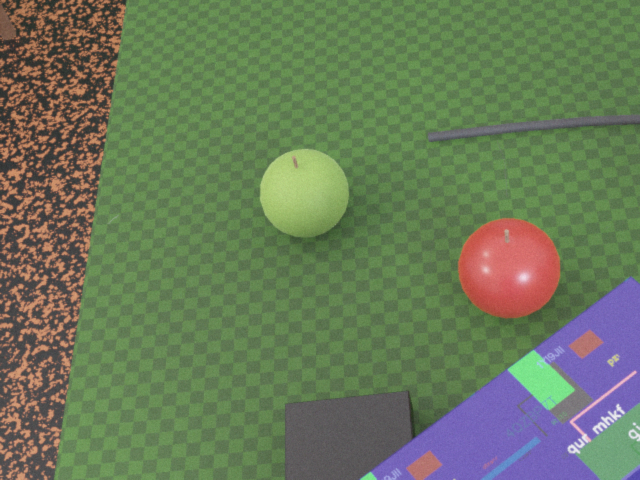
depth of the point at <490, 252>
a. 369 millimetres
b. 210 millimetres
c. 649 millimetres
c.
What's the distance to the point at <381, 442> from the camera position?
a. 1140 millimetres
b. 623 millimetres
b.
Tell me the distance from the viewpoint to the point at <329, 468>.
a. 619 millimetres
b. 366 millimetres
a.
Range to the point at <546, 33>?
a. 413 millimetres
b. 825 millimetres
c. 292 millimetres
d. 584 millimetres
b.
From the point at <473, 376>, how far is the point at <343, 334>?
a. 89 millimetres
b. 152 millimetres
a.
